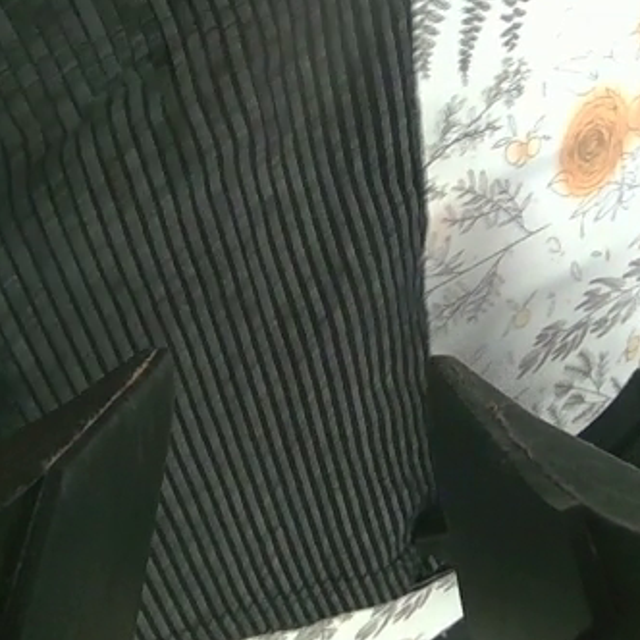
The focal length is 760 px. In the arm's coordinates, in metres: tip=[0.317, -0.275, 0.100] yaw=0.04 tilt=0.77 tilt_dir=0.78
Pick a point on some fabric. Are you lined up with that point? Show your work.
Fabric: pixel (85, 151)
Going straight down, the gripper lands at: (147, 263)
Offset right in the picture ~ -0.015 m
Offset up in the picture ~ 0.033 m
Picture right, in the arm's axes = (cos(yaw), sin(yaw)) = (cos(0.04), sin(0.04)) = (0.999, 0.040)
Picture up, in the arm's axes = (-sin(yaw), cos(yaw)) = (-0.040, 0.999)
Move = offset right * picture right + offset up * picture up = -0.015 * (0.999, 0.040) + 0.033 * (-0.040, 0.999) = (-0.016, 0.032) m
New position = tip + move = (0.317, -0.275) + (-0.016, 0.032) = (0.301, -0.243) m
Distance to move = sqrt((-0.016)**2 + 0.032**2) = 0.036 m
Lined up (within 0.02 m)? 0.036 >= 0.02, so no
